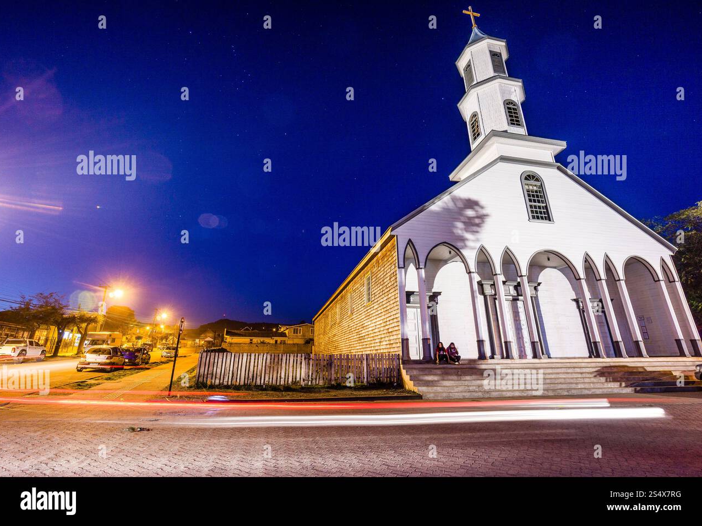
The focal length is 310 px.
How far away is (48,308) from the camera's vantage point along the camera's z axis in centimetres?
3501

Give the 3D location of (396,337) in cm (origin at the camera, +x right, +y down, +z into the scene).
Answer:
(198, 325, 1338)

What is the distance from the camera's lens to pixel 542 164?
18.0 m

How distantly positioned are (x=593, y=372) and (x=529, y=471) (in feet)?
37.8

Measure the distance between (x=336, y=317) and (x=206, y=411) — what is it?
19.6 metres

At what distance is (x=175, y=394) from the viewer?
10.4 metres

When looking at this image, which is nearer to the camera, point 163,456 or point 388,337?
point 163,456

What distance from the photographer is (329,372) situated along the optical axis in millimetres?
12338

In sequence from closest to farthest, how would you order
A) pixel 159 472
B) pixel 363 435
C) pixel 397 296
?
pixel 159 472
pixel 363 435
pixel 397 296

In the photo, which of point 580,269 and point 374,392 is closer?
point 374,392

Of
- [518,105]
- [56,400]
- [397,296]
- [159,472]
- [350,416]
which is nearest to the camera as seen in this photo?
[159,472]

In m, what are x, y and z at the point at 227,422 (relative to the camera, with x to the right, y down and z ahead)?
(-2.71, 3.51, 6.71)

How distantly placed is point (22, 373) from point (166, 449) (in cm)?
1859

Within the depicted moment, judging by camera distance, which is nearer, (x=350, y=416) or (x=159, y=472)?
(x=159, y=472)

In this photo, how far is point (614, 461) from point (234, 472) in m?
4.98

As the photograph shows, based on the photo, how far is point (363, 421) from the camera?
6937 millimetres

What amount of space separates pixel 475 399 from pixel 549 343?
29.5 feet

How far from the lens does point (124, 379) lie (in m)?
14.6

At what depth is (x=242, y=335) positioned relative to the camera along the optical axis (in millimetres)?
70473

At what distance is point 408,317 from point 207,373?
9.44 metres

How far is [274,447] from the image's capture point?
4.85 meters

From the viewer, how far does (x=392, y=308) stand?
13998mm

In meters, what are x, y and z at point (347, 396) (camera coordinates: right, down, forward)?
(-0.12, 4.33, 9.88)
